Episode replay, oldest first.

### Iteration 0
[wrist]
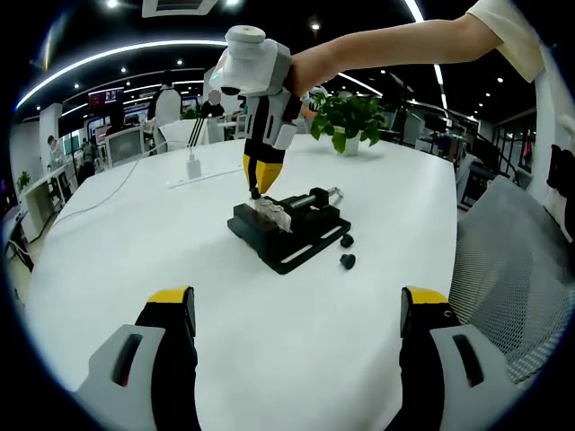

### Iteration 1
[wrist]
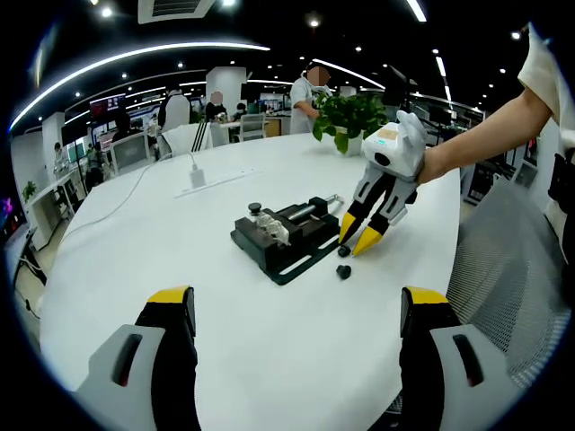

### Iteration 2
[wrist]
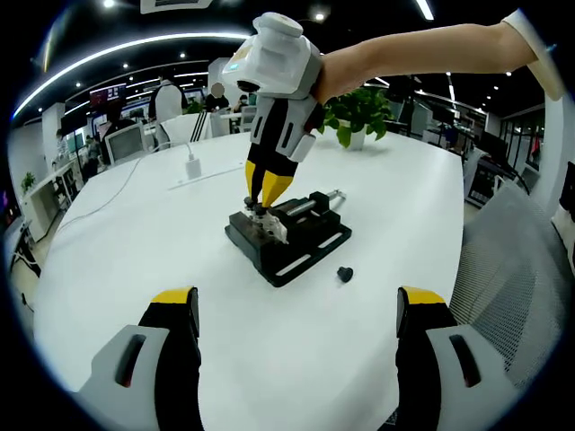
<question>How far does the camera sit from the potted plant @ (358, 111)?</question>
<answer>Roughly 0.643 metres.</answer>
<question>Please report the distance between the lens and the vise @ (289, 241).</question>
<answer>Roughly 0.229 metres.</answer>
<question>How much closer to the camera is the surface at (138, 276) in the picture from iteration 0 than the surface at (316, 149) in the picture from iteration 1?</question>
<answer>0.727 metres.</answer>
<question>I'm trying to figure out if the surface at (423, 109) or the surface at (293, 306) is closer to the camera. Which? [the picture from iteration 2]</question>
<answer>The surface at (293, 306).</answer>
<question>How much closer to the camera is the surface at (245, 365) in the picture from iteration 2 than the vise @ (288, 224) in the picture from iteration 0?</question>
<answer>0.110 metres.</answer>
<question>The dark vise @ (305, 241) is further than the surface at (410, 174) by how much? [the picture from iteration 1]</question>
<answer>Roughly 0.062 metres.</answer>
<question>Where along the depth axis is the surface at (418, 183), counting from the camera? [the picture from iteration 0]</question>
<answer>Roughly 0.548 metres.</answer>
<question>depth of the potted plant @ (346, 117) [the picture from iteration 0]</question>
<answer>Roughly 0.701 metres.</answer>
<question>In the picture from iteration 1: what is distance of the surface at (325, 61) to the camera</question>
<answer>Roughly 4.184 metres.</answer>
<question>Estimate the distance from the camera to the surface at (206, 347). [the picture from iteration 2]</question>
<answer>Roughly 0.130 metres.</answer>
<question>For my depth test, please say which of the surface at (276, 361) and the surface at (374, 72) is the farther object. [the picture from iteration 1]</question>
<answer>The surface at (374, 72).</answer>
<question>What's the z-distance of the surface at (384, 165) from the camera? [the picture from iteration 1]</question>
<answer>Roughly 0.220 metres.</answer>
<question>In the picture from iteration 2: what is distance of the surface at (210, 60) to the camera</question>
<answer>Roughly 3.957 metres.</answer>
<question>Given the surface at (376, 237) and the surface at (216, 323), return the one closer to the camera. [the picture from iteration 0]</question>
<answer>The surface at (216, 323).</answer>
